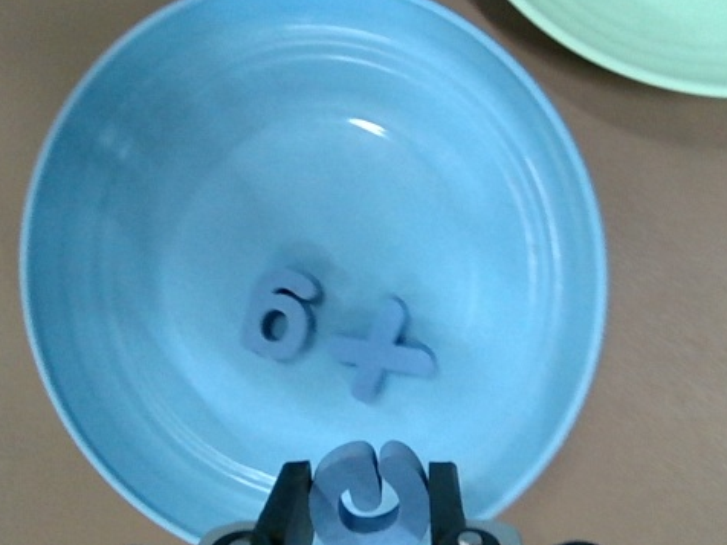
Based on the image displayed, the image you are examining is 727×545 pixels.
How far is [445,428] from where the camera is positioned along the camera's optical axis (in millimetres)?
210

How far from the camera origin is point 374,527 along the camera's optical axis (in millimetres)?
151

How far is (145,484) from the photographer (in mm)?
220

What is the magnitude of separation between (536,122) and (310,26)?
0.276 ft

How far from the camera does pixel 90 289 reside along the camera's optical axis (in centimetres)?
22.9

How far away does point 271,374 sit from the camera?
0.23 metres

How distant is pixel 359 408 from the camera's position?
218mm

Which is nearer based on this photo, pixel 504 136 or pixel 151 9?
pixel 504 136

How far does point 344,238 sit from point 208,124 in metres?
0.07

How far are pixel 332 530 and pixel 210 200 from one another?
13.0cm

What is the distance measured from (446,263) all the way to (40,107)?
0.17m

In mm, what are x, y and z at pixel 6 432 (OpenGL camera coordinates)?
(-148, -67, -255)

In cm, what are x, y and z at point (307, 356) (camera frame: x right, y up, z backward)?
(-2.0, -3.1, -22.1)

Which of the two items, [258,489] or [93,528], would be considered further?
[93,528]

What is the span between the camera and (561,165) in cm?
18.3

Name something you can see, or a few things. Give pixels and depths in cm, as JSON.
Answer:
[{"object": "blue curved letter", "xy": [368, 495], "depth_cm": 14.9}]

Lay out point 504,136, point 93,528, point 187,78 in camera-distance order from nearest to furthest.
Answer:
point 504,136
point 187,78
point 93,528

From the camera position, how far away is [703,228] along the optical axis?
19.4 cm
